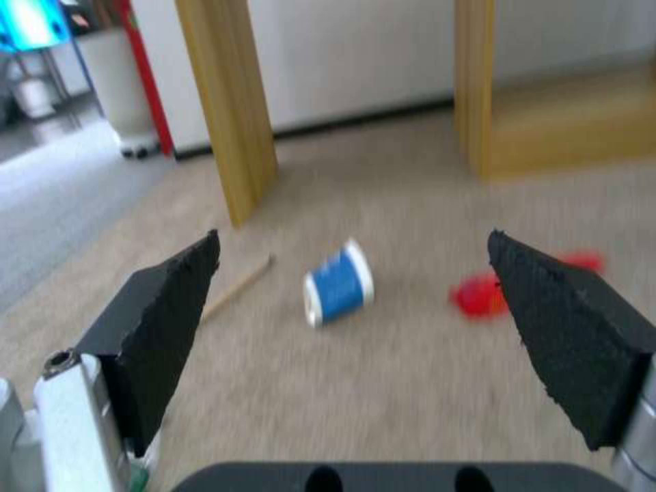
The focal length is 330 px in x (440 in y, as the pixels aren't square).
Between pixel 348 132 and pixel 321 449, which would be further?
pixel 348 132

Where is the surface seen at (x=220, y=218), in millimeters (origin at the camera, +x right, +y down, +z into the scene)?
(-335, -64, 1019)

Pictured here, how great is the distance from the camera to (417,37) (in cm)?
129.6

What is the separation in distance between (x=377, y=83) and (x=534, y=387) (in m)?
1.14

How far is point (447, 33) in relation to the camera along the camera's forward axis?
1.27m

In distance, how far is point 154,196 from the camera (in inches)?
51.70

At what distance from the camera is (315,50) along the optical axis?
1.36 meters

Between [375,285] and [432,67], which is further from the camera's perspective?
[432,67]

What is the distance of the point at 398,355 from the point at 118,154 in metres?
2.26

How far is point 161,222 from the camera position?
3.603 ft

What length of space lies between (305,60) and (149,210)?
752 mm

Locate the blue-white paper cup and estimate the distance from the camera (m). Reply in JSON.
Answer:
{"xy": [338, 291], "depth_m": 0.574}

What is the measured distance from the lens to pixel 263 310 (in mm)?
649

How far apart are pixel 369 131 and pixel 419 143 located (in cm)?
27.0

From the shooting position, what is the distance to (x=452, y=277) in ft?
2.00

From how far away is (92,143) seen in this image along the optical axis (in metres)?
2.68

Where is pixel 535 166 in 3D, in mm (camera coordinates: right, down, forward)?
(496, -144, 800)

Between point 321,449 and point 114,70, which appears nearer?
point 321,449
